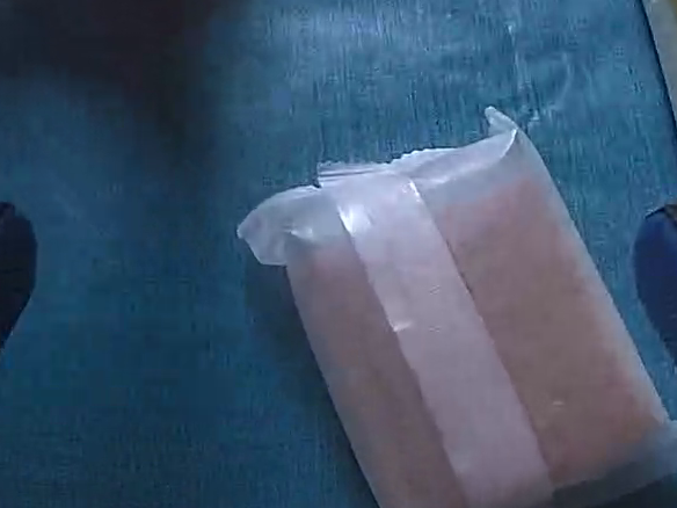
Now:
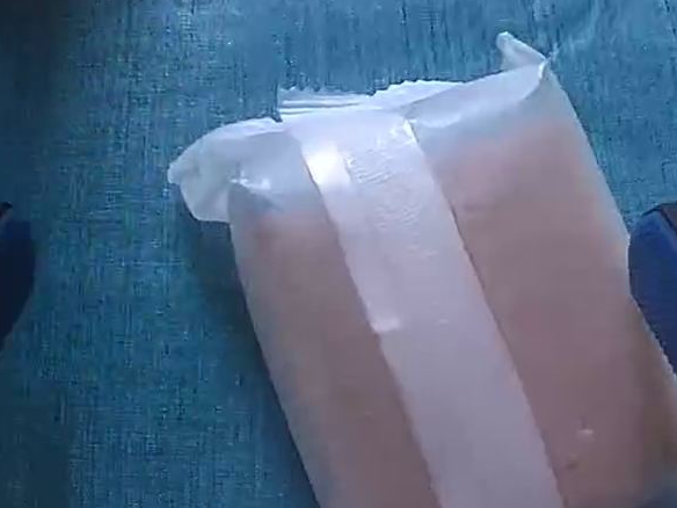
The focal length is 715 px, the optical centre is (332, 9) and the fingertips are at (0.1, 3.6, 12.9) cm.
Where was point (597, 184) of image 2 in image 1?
[562, 220]
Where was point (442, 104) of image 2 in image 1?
[440, 167]
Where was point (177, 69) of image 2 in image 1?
[238, 151]
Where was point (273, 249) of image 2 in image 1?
[319, 283]
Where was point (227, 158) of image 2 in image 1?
[281, 216]
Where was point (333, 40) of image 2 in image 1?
[357, 123]
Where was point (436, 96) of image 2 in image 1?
[436, 161]
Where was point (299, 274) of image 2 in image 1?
[340, 300]
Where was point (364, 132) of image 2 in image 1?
[381, 191]
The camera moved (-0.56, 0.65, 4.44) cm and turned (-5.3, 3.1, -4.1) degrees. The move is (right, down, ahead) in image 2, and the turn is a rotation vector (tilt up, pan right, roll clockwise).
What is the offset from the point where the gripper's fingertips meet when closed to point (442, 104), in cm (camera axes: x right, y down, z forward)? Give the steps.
Same point in image 1: (440, 167)
Lens distortion: small
Without the rotation = (440, 167) rotated by (5.3, -3.1, 4.1) degrees = (390, 104)
Shift in x = 390 - 442 = -52 px
Pixels from centre = 390 - 332 = 58 px
Depth = (focal length · move right - pixels from centre · move ahead) / shift = (715 · (-0.56) - 58 · 4.44) / (-52) = (-400.4 - 257.52) / (-52) = -657.92 / (-52) = 12.7 cm
Right of the camera = (x - centre x) · depth / focal length = (442 - 332) · 12.7 / 715 = 2.0 cm
Down from the camera = (y - centre y) · depth / focal length = (104 - 9) · 12.7 / 715 = 1.7 cm
From the fingertips = (right, down, depth) - fingertips = (2.0, 1.7, 12.7) - (0.1, 3.6, 12.9) = (1.9, -1.9, -0.2) cm
Between the fingers? no
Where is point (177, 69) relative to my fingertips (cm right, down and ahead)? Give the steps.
Same point in image 1: (238, 151)
Lens distortion: small
Without the rotation = (238, 151) rotated by (5.3, -3.1, 4.1) degrees = (192, 76)
Shift in x = 192 - 177 = 15 px
Pixels from centre = 192 - 332 = -140 px
Depth = (focal length · move right - pixels from centre · move ahead) / shift = (715 · (-0.56) - (-140) · 4.44) / 15 = (-400.4 - (-621.6)) / 15 = 221.2 / 15 = 14.7 cm
Right of the camera = (x - centre x) · depth / focal length = (177 - 332) · 14.7 / 715 = -3.2 cm
Down from the camera = (y - centre y) · depth / focal length = (69 - 9) · 14.7 / 715 = 1.2 cm
From the fingertips = (right, down, depth) - fingertips = (-3.2, 1.2, 14.7) - (0.1, 3.6, 12.9) = (-3.3, -2.4, 1.8) cm
Between the fingers? no
